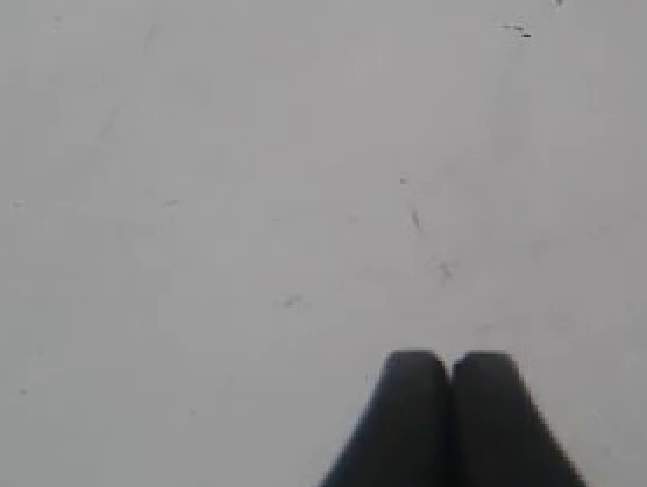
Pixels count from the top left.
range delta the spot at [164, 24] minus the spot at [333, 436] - 7.5cm
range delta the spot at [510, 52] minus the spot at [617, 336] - 5.0cm
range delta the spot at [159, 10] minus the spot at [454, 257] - 6.3cm
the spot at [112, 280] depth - 27.8cm
